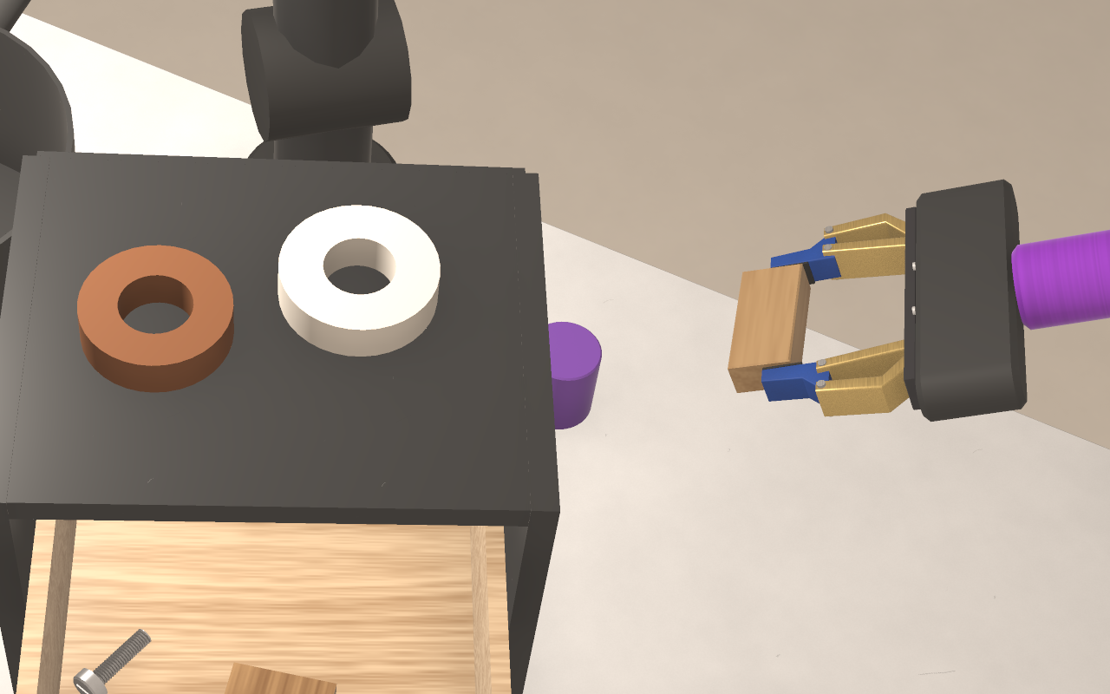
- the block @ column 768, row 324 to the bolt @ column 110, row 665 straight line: 391 mm
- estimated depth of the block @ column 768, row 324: 1089 mm
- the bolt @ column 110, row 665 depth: 897 mm
